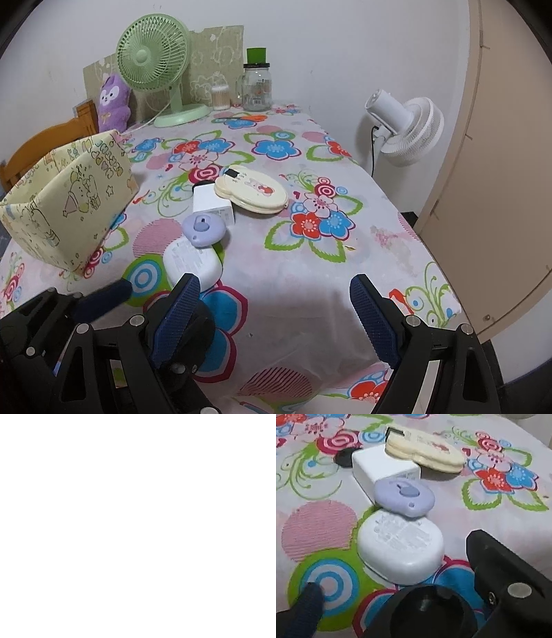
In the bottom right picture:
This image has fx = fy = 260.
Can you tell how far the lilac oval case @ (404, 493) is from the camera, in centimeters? 15.5 cm
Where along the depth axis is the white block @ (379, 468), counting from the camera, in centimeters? 18.6 cm
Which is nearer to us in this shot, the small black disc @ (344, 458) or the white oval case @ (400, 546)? The white oval case
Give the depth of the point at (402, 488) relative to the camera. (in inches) 6.2 in
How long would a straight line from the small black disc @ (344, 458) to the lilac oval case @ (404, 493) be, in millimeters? 104 mm
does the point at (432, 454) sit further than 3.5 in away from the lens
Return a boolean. True
